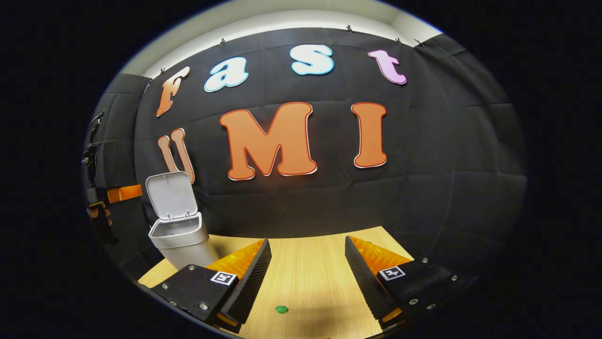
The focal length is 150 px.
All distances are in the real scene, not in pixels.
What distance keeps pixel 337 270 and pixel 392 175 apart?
51.1 centimetres

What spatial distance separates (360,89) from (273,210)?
28.55 inches

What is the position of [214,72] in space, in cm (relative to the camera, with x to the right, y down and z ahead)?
(-41.7, -54.7, 48.2)

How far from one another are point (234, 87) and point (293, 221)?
2.399 ft

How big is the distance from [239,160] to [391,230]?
0.851 meters

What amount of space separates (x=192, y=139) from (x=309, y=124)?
536mm

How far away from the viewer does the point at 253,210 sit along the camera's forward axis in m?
0.649

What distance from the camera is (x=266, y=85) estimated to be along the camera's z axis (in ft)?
1.729

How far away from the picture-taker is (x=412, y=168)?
0.590 meters

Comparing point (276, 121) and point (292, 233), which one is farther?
point (292, 233)

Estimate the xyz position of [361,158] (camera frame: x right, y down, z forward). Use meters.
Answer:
(0.250, -0.068, 0.597)

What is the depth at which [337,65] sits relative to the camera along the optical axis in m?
0.509

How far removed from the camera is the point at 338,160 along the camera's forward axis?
1.970 ft

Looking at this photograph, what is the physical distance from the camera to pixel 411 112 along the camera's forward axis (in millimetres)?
545

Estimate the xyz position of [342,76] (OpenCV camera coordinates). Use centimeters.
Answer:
(17.8, -47.8, 52.3)

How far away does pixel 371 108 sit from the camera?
0.550m

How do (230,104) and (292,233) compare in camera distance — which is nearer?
(230,104)

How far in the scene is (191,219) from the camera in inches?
17.08

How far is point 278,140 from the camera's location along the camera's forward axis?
57.9 cm

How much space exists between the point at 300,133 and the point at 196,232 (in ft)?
1.746
